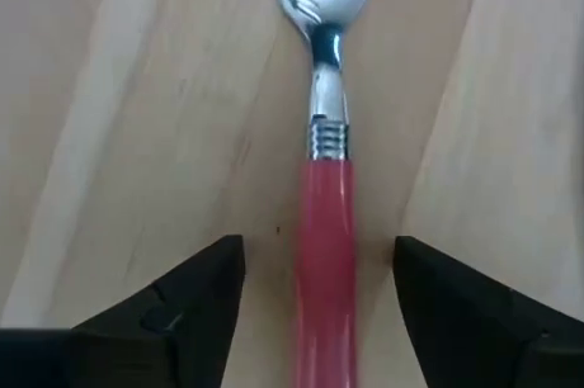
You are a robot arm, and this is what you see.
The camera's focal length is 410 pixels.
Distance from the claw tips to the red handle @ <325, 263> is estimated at 5 mm.
